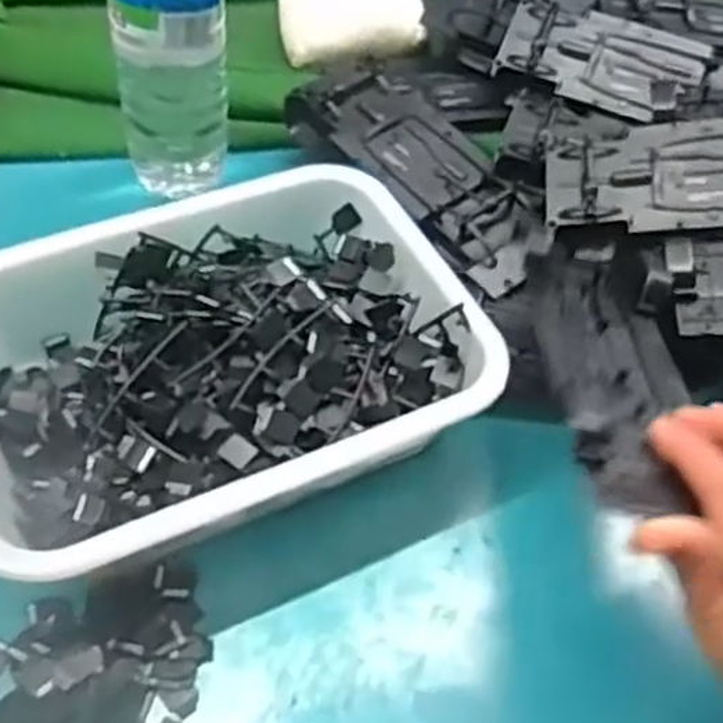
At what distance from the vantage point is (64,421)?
0.439m

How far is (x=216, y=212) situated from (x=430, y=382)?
0.151 metres

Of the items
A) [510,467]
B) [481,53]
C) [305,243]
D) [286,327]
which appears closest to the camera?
[286,327]

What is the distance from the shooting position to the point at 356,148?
1.790 feet

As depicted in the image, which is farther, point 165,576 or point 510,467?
point 510,467

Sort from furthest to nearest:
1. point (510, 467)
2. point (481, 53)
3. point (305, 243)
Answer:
point (481, 53), point (305, 243), point (510, 467)

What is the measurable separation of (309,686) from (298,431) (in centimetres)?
11.1

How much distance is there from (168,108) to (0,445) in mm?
214

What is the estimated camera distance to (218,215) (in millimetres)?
495

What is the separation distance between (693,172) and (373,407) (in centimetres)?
22.7

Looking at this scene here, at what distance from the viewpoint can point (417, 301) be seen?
46.3cm

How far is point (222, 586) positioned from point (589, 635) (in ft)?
0.552

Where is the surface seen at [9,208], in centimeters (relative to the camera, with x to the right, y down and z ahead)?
(-21.0, -9.1, 55.5)

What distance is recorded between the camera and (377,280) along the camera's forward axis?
466 millimetres

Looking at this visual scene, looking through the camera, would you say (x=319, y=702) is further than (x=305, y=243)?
No

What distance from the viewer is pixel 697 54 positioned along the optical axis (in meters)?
0.587

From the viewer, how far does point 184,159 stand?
564 millimetres

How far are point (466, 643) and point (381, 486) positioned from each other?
0.089 meters

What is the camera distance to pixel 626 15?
0.605m

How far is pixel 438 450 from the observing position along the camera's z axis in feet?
1.530

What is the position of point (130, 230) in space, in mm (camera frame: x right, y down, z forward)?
(-118, -67, 476)

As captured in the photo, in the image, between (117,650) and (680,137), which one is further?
(680,137)

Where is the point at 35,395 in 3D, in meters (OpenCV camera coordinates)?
(-0.161, 0.017, 0.456)
